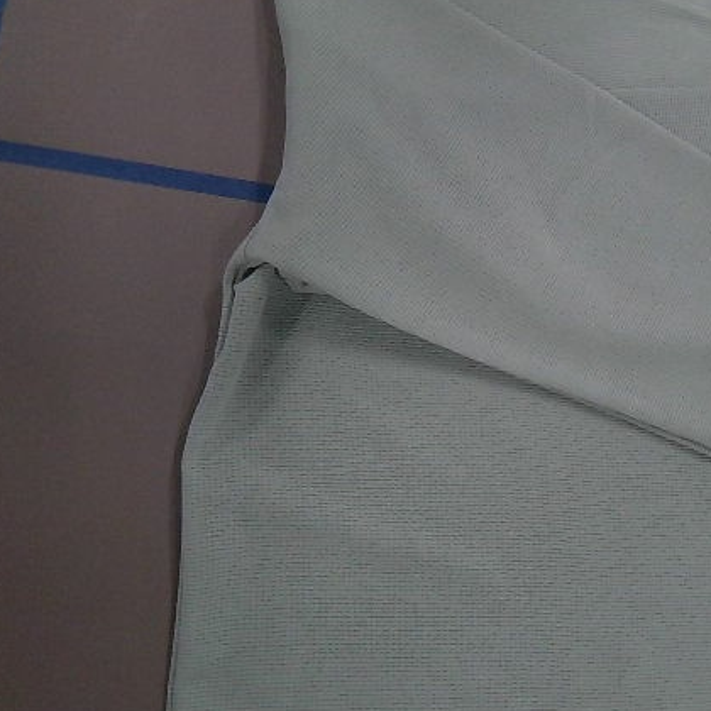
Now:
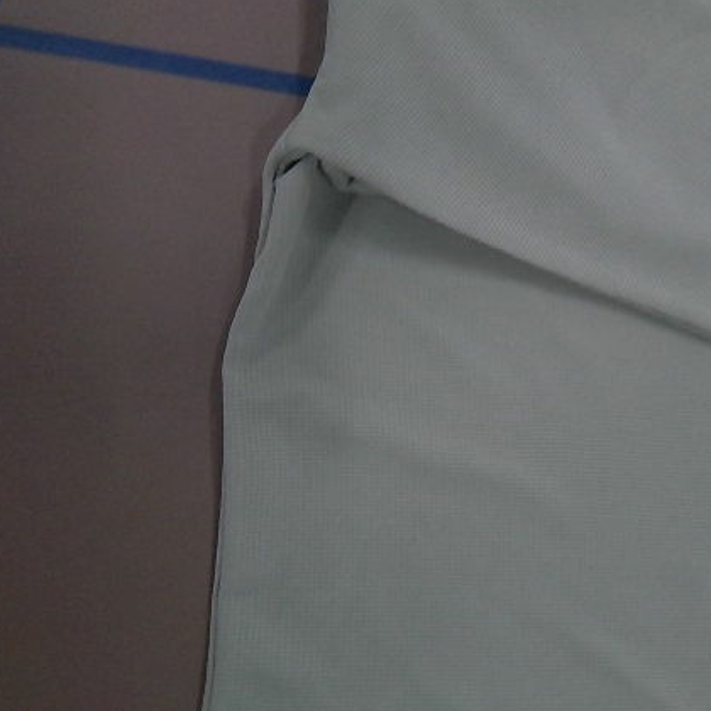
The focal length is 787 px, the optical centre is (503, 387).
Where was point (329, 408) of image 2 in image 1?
[282, 498]
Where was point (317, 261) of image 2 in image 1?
[272, 359]
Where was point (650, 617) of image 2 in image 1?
[582, 687]
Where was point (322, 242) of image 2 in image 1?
[277, 342]
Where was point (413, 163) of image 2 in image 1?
[363, 267]
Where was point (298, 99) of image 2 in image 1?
[258, 205]
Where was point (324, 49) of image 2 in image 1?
[280, 161]
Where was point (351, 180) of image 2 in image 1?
[304, 284]
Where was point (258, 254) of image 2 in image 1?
[216, 354]
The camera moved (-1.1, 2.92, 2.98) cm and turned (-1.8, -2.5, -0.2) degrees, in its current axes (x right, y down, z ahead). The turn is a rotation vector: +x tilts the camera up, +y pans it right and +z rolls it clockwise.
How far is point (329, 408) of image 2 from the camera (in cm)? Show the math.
Match in image 1: (282, 498)
Lens distortion: small
Corrected for the turn = (282, 498) rotated by (1.8, 2.5, 0.2) degrees = (319, 471)
Shift in y = 471 - 408 = 63 px
Pixels from centre = 471 - 387 = 84 px
Depth = (focal length * move down - pixels from centre * move ahead) / shift = (787 * 2.92 - 84 * 2.98) / 63 = (2298.04 - 250.32) / 63 = 2047.72 / 63 = 32.5 cm
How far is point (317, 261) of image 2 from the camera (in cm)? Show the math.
Match in image 1: (272, 359)
Lens distortion: small
Corrected for the turn = (272, 359) rotated by (1.8, 2.5, 0.2) degrees = (309, 334)
Shift in y = 334 - 261 = 73 px
Pixels from centre = 334 - 387 = -53 px
Depth = (focal length * move down - pixels from centre * move ahead) / shift = (787 * 2.92 - (-53) * 2.98) / 73 = (2298.04 - (-157.94)) / 73 = 2455.98 / 73 = 33.6 cm
